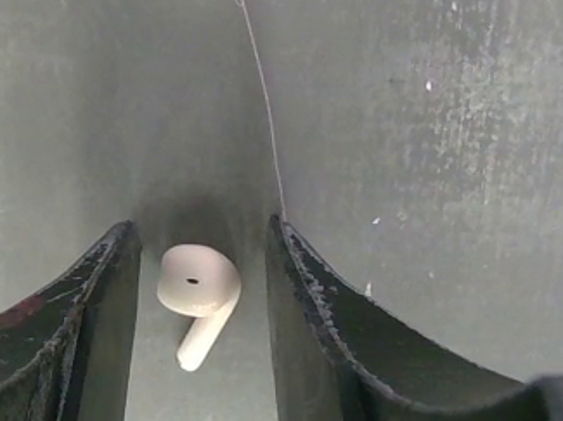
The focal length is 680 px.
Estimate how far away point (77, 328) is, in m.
0.09
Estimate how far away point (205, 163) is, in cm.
14.8
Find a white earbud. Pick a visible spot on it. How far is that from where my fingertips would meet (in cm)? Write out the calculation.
Where the fingertips would meet: pixel (202, 238), depth: about 14.9 cm
White earbud: pixel (198, 283), depth: about 14.7 cm
Ahead = object depth - fingertip depth = 14.7 - 14.9 = -0.2 cm
Right of the fingertips: about -0.1 cm
Down from the fingertips: about 0.9 cm
Total distance = sqrt(ahead^2 + right^2 + down^2) = sqrt((-0.2)^2 + (-0.1)^2 + 0.9^2) = 0.9 cm
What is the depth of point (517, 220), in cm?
14.7
